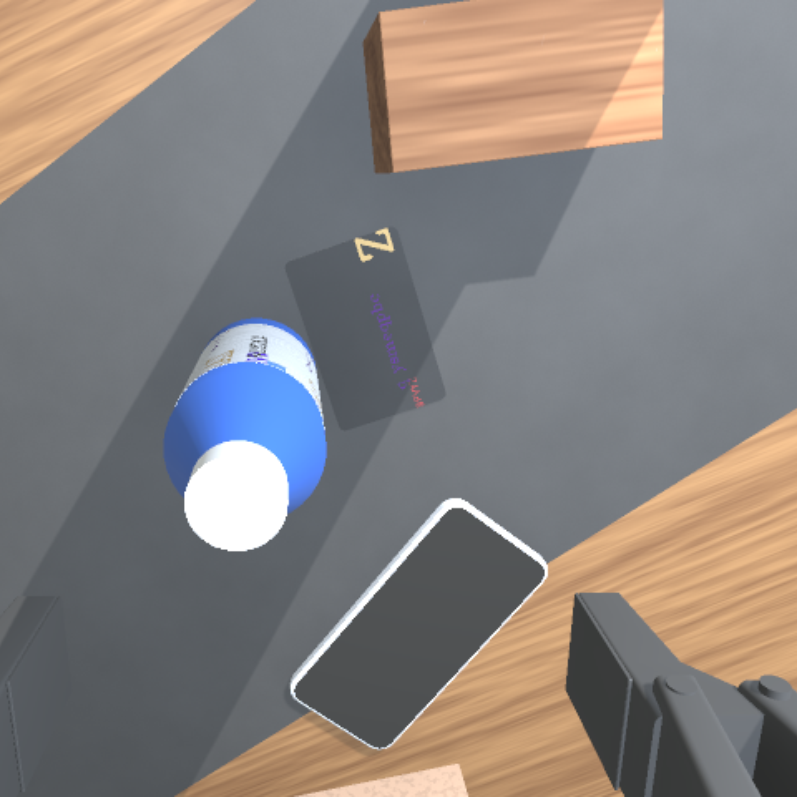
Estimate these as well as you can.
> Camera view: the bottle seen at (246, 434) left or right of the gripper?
left
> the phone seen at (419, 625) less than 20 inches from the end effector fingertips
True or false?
True.
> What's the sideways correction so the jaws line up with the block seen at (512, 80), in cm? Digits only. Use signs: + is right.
7.0
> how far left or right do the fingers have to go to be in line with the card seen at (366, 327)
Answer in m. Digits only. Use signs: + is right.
0.024
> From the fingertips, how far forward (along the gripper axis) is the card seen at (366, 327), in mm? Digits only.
215
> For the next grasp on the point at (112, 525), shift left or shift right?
left
